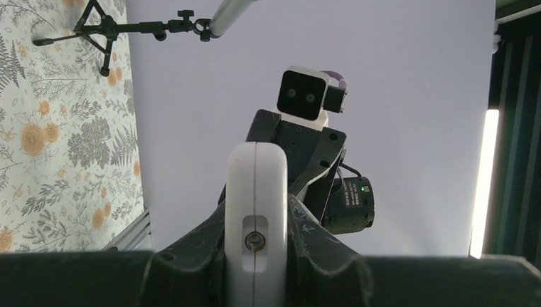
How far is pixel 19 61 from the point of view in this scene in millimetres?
410

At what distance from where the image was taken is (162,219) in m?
0.866

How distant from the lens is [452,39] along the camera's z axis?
0.811 metres

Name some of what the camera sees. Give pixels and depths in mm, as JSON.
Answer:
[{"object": "remote", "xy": [256, 228], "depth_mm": 78}]

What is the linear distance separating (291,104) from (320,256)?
219 mm

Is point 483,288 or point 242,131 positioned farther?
point 242,131

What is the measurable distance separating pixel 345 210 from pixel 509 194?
270.1 centimetres

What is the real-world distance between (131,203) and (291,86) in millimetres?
618

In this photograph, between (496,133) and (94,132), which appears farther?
(496,133)

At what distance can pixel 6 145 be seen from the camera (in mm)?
381

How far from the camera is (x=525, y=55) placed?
2.239m

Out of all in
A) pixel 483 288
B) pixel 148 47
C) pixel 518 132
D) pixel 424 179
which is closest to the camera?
pixel 483 288

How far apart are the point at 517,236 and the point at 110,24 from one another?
2983 millimetres

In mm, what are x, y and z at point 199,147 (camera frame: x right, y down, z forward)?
(-195, -15, 836)

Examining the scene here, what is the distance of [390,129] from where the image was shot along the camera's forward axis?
845mm

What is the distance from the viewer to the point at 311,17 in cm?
79.3

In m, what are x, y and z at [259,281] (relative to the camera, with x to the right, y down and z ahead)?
(-0.003, 0.032, 0.075)

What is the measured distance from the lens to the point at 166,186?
85.1 cm
